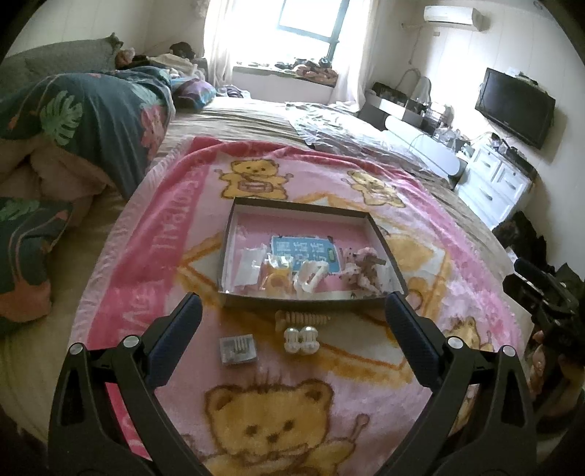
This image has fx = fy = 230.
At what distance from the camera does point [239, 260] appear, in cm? About 36.5 cm.
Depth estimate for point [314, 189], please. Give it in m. About 0.593 m.
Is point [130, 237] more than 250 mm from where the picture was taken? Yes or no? yes
